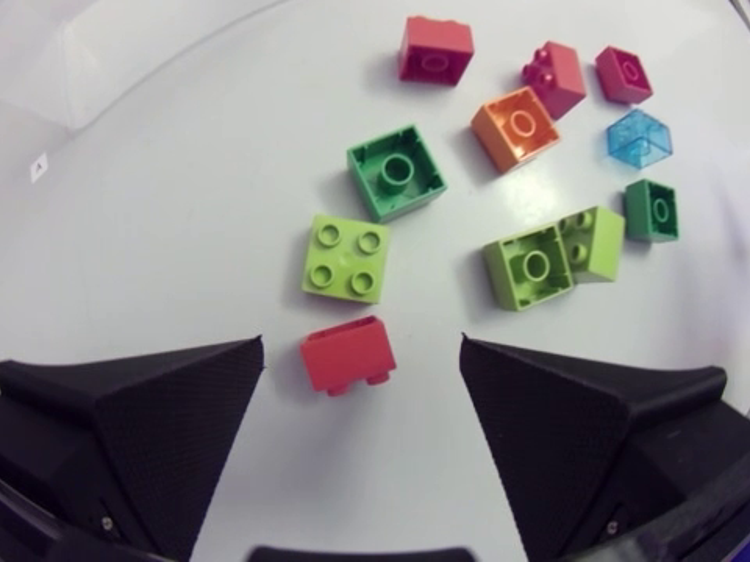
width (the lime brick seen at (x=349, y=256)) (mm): 31
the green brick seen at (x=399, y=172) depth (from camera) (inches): 6
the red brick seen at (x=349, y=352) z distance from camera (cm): 12
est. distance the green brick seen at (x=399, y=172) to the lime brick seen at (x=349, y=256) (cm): 4
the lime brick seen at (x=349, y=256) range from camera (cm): 14
